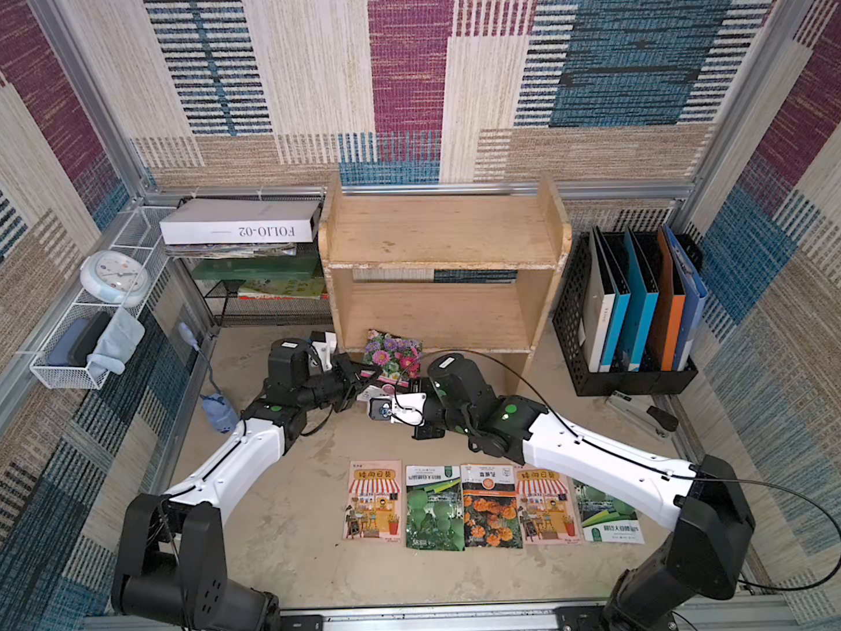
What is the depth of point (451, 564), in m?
0.83
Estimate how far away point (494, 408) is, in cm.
61.6
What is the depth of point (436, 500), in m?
0.90
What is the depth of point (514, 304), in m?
0.97
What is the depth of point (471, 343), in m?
0.89
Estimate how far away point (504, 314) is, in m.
0.94
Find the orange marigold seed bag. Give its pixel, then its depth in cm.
(491, 518), 87.7 cm
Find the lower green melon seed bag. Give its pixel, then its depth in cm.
(435, 521), 87.4 cm
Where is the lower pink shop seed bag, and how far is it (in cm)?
(373, 509), 89.3 cm
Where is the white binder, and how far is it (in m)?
(599, 309), 0.866 m
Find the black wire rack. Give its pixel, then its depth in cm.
(282, 282), 103.9 cm
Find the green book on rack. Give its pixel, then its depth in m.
(261, 274), 0.953 m
